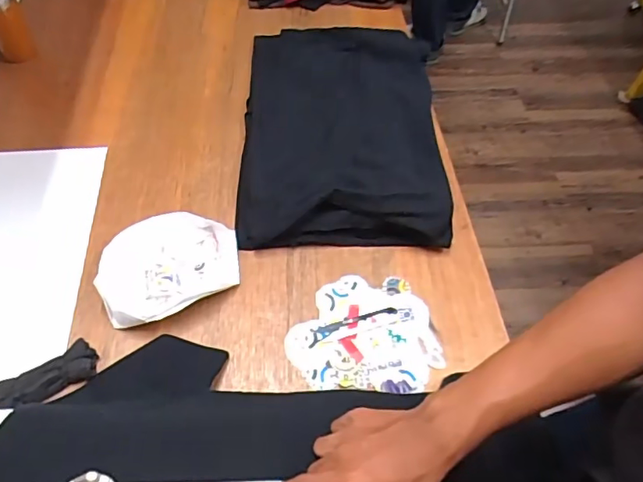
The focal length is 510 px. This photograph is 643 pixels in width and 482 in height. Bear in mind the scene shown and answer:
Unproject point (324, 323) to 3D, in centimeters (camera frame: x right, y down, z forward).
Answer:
(0.1, 11.4, 74.6)

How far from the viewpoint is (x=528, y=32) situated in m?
2.53

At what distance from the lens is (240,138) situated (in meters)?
0.90

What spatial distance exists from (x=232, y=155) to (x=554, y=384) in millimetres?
613

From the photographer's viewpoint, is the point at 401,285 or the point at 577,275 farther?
the point at 577,275

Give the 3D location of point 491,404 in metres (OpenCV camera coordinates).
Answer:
(0.147, 0.141, 0.483)

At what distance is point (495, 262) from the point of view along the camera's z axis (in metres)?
1.77

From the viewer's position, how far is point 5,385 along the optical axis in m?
0.65

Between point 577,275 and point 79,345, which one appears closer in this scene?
point 79,345

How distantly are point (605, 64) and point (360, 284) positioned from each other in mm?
2275

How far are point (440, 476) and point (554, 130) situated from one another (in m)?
1.95

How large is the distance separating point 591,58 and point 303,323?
2369 mm

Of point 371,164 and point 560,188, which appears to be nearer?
point 371,164

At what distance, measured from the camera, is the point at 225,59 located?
1.01 metres

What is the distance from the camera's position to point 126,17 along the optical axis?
1070 millimetres

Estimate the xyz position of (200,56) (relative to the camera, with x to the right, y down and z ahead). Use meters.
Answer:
(-0.255, -0.388, 1.014)

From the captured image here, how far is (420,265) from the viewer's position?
800 millimetres

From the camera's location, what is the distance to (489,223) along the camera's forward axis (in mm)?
1846

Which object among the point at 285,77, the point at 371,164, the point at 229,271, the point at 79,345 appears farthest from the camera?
the point at 285,77

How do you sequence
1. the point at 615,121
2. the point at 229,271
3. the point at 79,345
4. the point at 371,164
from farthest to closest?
1. the point at 615,121
2. the point at 371,164
3. the point at 229,271
4. the point at 79,345

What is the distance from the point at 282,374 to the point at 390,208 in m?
0.29

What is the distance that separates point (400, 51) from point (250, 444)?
787 mm

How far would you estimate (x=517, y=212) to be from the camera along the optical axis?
188.4cm
